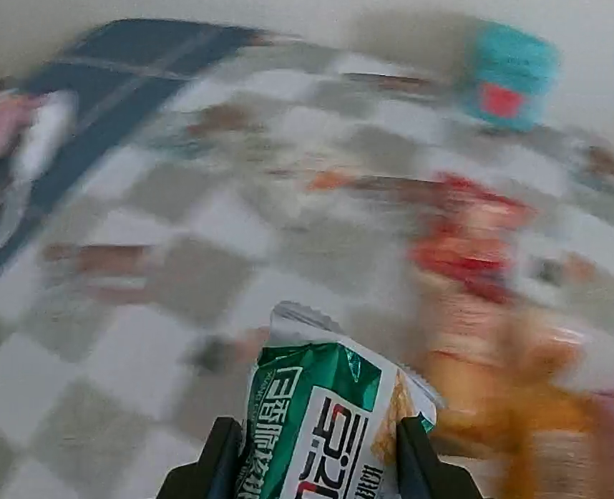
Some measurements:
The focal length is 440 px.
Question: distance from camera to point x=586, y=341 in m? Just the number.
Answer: 0.257

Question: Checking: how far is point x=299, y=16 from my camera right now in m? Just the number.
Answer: 0.496

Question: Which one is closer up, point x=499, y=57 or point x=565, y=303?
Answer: point x=565, y=303

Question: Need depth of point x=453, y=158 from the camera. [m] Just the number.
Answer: 0.368

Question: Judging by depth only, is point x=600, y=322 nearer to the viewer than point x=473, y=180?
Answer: yes

